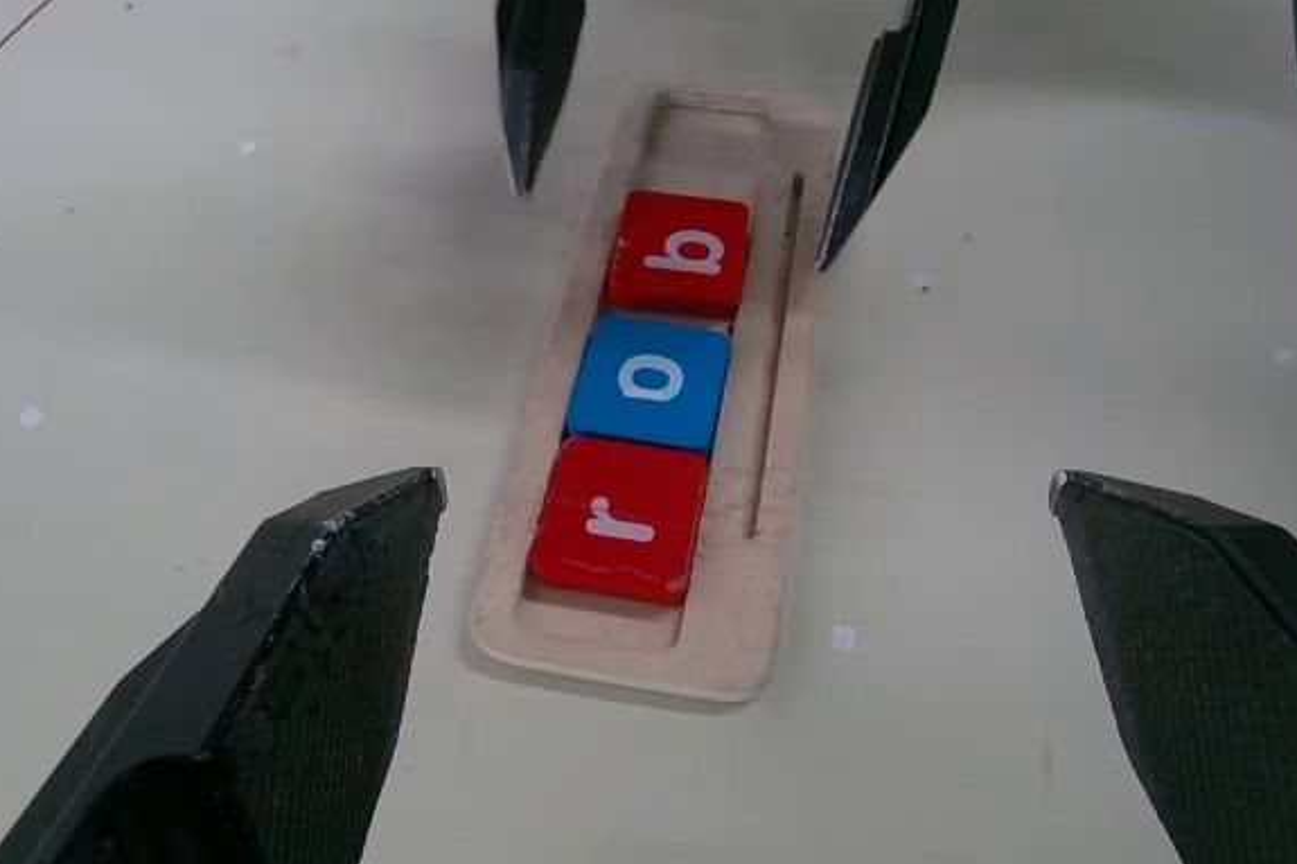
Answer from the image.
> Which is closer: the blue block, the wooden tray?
The blue block
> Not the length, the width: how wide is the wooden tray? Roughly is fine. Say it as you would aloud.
Six centimetres
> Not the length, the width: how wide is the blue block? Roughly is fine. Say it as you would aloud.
Three centimetres
